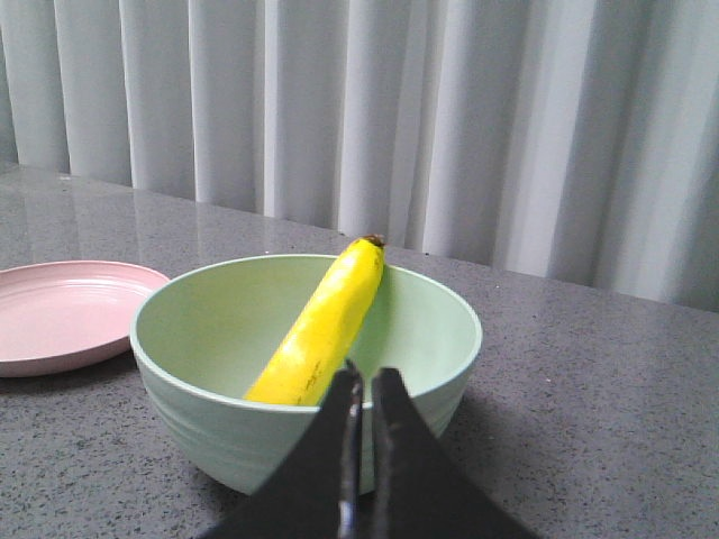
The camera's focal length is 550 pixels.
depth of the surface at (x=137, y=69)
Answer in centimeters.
~91.3 centimetres
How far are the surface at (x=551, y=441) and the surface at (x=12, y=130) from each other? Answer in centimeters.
~118.3 centimetres
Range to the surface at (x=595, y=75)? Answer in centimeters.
~60.3 centimetres
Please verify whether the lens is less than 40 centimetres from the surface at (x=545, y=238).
no
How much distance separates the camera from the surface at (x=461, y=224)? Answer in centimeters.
~73.3 centimetres
